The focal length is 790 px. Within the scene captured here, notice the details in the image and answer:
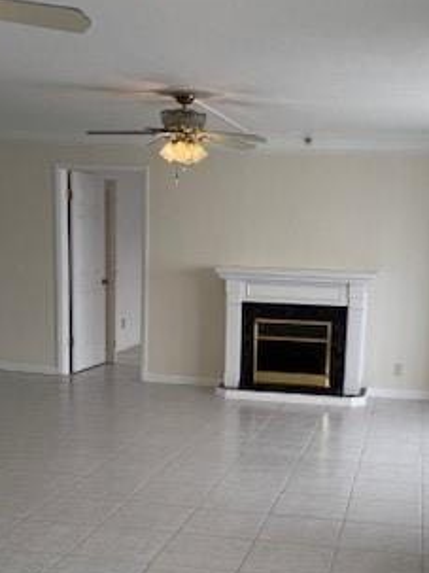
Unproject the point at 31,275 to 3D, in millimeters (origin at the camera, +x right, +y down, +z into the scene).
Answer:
(-1761, -87, 7829)

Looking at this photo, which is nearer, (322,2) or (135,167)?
(322,2)

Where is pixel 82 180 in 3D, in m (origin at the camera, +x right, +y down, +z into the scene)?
(-1.28, -1.00, 8.02)

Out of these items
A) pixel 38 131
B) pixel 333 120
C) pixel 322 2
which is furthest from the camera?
pixel 38 131

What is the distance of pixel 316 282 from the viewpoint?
6.99 metres

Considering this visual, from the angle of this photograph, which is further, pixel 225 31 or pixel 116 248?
pixel 116 248

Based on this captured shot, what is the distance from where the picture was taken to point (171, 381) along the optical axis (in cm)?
763

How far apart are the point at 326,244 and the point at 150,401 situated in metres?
2.11

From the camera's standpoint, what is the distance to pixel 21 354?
312 inches

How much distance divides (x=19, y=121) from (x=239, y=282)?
7.42ft

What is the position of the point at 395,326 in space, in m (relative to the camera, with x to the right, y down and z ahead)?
(1.64, 0.36, 7.11)

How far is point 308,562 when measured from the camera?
11.0 feet

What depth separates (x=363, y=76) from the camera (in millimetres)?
4491

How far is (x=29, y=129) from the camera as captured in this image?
7387 mm

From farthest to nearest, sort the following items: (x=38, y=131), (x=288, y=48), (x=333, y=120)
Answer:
1. (x=38, y=131)
2. (x=333, y=120)
3. (x=288, y=48)

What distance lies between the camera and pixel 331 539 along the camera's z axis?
3.63 meters

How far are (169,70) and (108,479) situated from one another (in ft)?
7.60

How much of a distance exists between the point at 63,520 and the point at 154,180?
4.32 metres

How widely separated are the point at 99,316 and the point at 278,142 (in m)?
2.72

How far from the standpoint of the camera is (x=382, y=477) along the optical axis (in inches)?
185

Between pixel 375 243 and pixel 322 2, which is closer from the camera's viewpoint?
pixel 322 2

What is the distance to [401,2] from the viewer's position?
317 centimetres

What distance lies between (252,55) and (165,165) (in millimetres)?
3472
